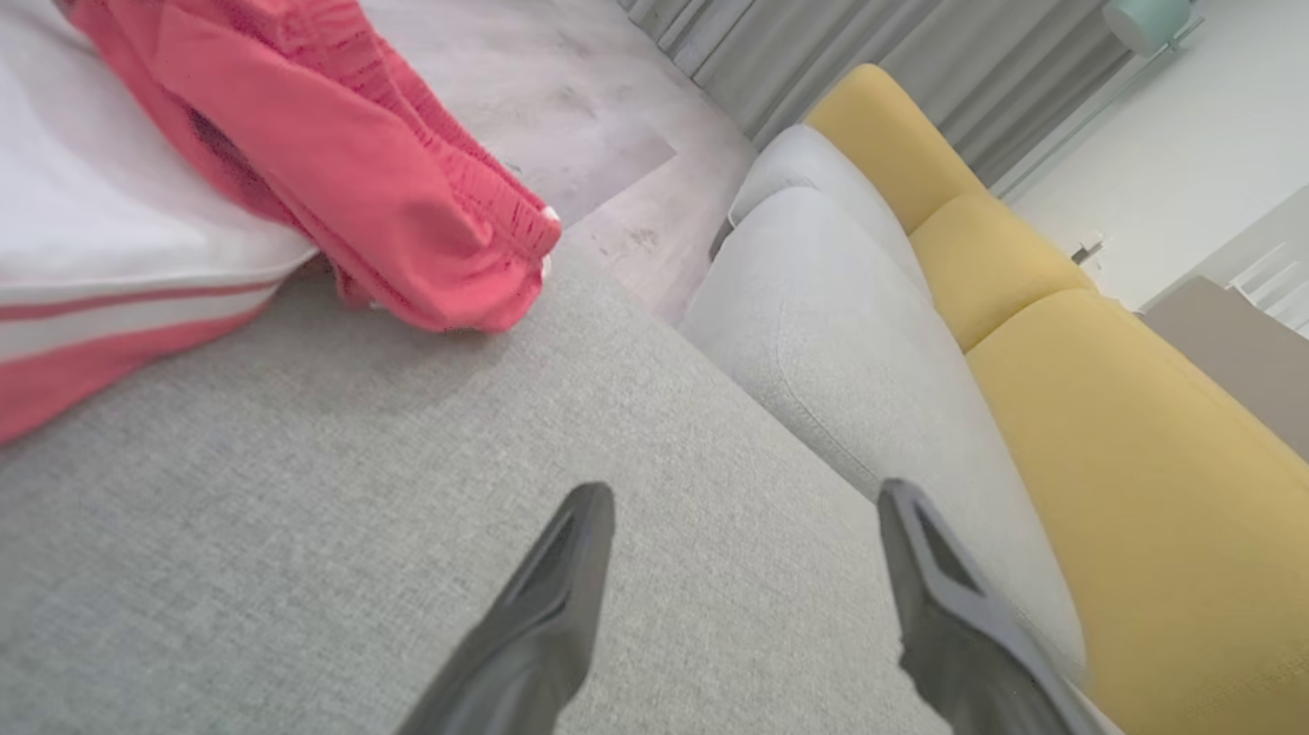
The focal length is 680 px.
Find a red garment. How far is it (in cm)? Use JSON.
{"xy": [283, 97], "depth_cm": 16.2}
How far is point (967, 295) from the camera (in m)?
1.855
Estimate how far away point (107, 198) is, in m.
0.148
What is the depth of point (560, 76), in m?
1.809
